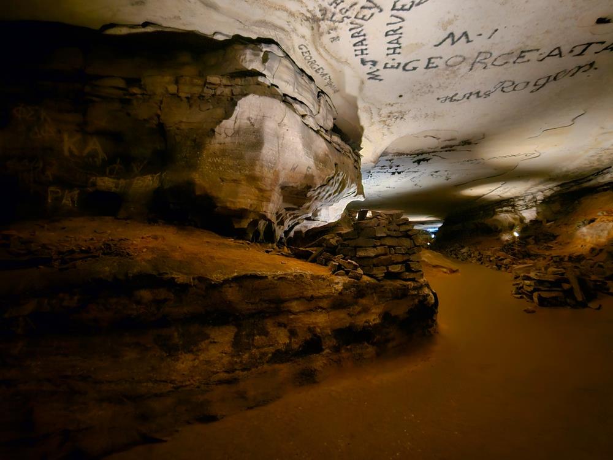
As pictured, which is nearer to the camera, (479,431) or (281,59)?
(479,431)

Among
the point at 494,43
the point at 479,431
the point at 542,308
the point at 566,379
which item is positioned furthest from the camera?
the point at 542,308

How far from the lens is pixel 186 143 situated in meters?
3.56

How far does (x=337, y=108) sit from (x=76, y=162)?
448 cm

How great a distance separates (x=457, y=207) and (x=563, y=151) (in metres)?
5.66

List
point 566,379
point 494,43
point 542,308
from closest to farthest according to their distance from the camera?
point 566,379
point 494,43
point 542,308

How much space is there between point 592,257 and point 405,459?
8455 millimetres

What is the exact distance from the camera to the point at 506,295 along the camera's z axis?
5945mm

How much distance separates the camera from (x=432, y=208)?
40.3 feet

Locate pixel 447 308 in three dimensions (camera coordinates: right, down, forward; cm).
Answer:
(328, 182, 558)

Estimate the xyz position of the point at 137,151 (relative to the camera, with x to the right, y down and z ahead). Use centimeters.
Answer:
(-264, -122, 374)

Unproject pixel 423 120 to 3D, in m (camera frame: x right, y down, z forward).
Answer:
(2.49, -2.33, 5.10)

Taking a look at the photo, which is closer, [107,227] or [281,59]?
[107,227]

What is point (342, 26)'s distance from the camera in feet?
10.3

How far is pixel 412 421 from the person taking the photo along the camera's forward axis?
7.16 feet

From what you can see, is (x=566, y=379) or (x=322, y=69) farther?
(x=322, y=69)

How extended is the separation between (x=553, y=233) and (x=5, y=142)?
15.0m

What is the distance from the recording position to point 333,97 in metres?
4.68

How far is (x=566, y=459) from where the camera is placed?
1764 mm

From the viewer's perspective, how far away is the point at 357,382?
2.74 m

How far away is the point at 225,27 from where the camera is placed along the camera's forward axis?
132 inches

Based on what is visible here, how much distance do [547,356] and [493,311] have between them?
202 cm

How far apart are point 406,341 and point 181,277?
10.5 feet
